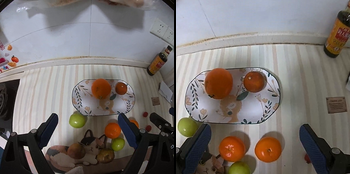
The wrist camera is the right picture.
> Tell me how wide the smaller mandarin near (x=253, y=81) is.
About 6.0 centimetres.
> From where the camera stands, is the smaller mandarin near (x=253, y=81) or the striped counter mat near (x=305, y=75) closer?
The smaller mandarin.
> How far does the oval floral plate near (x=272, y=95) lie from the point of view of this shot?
About 33.0 centimetres.
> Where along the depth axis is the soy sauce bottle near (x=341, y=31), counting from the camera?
About 26.1 centimetres.
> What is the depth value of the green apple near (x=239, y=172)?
About 23.6 centimetres.
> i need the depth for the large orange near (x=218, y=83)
About 28.9 centimetres.
